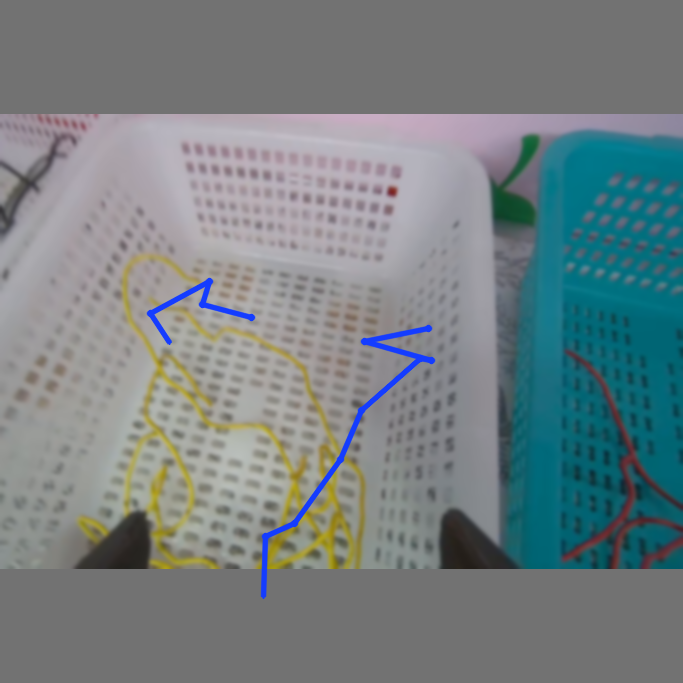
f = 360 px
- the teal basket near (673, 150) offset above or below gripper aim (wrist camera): Up 8.2 cm
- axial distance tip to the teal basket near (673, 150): 17.1 cm
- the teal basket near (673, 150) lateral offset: Right 22.9 cm
